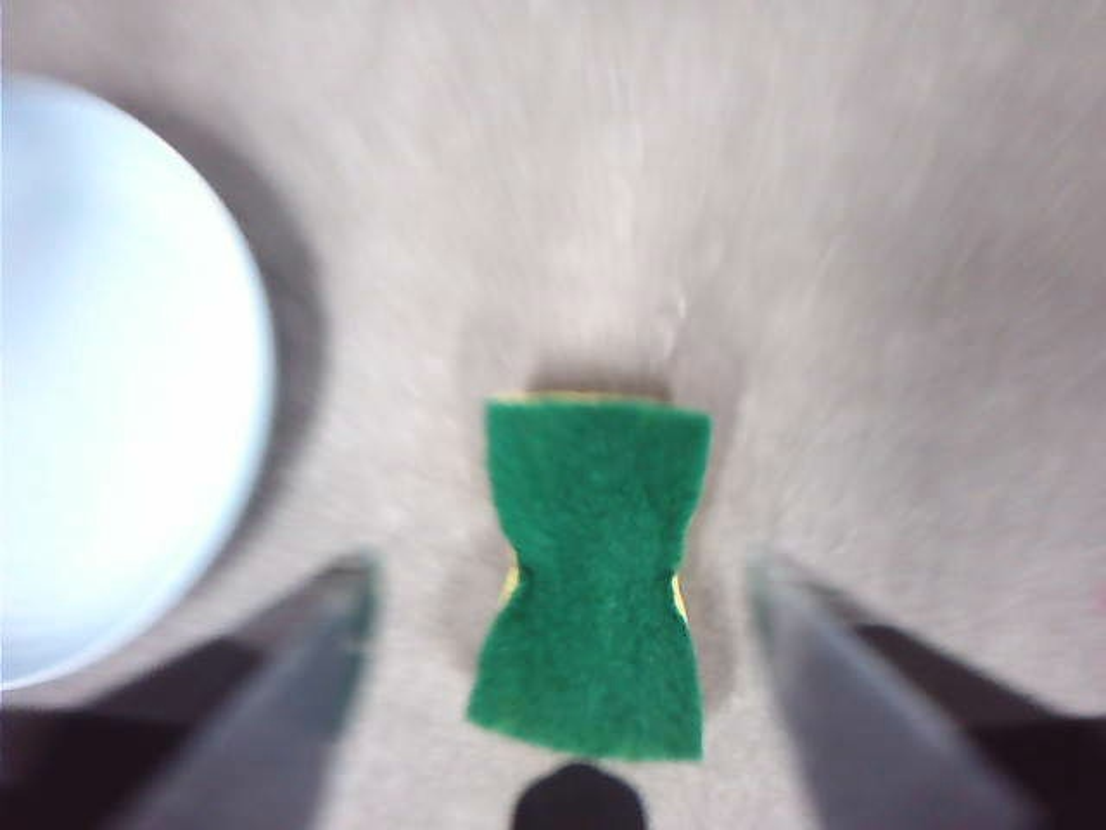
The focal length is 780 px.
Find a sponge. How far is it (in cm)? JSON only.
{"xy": [597, 573], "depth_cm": 21.8}
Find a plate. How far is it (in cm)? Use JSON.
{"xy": [104, 383], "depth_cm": 27.2}
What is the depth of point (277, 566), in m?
0.264
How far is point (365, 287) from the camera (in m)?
0.271
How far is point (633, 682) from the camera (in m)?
0.214
